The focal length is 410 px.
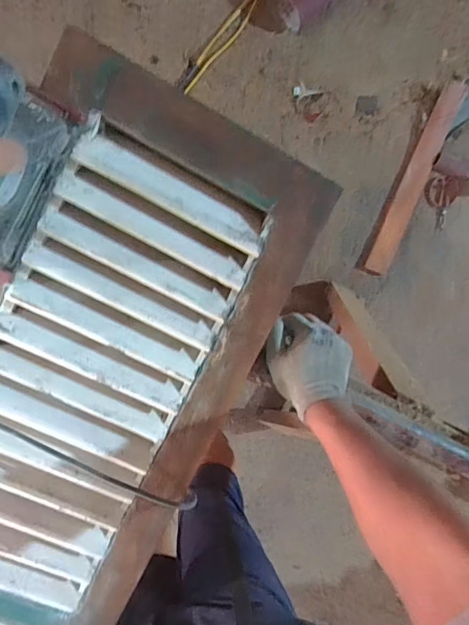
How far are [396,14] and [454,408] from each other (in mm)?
1202

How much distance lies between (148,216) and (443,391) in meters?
1.269

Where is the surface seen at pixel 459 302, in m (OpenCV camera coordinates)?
(0.704, -0.030, 1.330)

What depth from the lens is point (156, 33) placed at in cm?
111.9

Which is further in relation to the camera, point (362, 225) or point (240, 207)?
point (362, 225)

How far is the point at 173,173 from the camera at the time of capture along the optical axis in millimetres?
461

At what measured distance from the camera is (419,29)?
1242 mm

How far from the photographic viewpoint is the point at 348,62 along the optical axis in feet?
4.007

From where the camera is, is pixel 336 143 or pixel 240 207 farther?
pixel 336 143

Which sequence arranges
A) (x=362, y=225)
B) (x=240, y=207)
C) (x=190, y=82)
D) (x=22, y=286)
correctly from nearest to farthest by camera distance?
(x=22, y=286) → (x=240, y=207) → (x=190, y=82) → (x=362, y=225)

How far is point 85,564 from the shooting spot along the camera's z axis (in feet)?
1.579

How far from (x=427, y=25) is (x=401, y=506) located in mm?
1387

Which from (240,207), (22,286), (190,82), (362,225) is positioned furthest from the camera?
(362,225)

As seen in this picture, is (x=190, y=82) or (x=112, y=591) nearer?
(x=112, y=591)

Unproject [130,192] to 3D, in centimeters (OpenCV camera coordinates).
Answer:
(-10.9, -12.6, 43.2)

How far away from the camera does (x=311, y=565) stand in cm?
136.8

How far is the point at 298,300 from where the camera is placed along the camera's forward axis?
50.52 inches

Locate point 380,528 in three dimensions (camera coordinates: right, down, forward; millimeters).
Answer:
(130, 193, 365)

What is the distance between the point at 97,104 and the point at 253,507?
48.71 inches

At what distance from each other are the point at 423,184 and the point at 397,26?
17.49 inches

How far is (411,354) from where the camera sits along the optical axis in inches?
52.30

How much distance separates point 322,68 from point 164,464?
118.1 cm

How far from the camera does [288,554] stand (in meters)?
1.360
